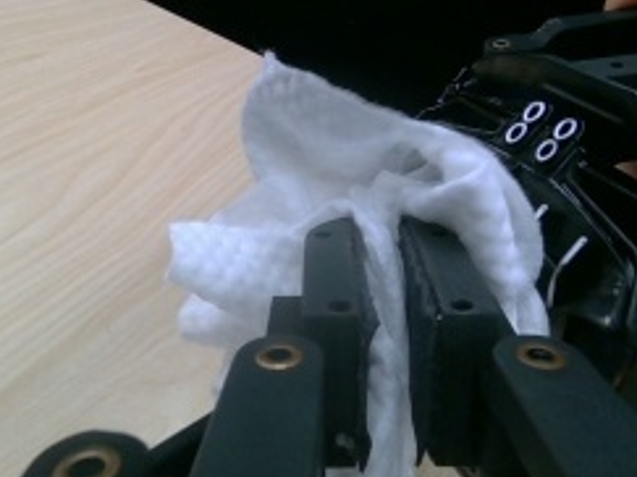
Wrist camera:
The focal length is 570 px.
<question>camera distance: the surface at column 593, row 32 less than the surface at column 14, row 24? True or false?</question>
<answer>True</answer>
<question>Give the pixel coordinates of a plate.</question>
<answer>No plate in this image</answer>
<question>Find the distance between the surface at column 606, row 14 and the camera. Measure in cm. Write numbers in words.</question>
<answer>Sixteen centimetres</answer>
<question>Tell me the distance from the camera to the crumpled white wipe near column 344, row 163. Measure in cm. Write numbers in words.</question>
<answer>Ten centimetres</answer>
